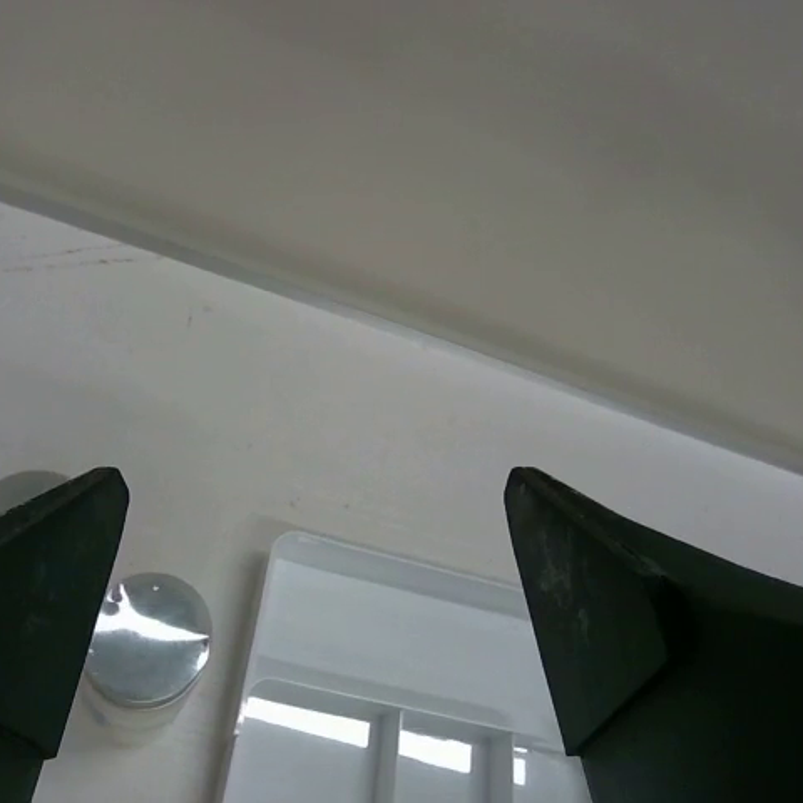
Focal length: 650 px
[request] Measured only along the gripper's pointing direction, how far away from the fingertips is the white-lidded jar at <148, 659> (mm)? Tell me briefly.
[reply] Still 15 millimetres.
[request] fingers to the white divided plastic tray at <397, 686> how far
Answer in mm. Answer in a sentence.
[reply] The white divided plastic tray at <397, 686> is 359 millimetres away.
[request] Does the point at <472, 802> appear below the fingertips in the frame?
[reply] Yes.
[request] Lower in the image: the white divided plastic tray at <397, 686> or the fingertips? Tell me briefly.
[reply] In the image, the white divided plastic tray at <397, 686> appears lower than the fingertips.
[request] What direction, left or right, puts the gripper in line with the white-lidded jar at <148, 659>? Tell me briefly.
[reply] The white-lidded jar at <148, 659>? left.
